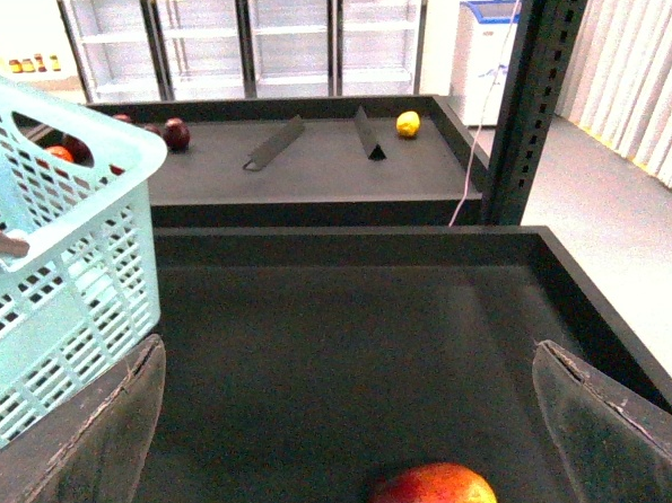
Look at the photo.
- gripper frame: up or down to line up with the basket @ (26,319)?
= down
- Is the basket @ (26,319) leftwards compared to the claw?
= yes
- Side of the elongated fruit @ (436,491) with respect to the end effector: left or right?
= right
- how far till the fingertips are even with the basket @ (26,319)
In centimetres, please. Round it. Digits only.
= 16
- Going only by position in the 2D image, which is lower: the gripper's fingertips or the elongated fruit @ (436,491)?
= the elongated fruit @ (436,491)
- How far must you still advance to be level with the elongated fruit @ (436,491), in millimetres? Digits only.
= 177
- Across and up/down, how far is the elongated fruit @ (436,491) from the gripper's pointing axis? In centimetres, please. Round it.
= 11 right, 33 down
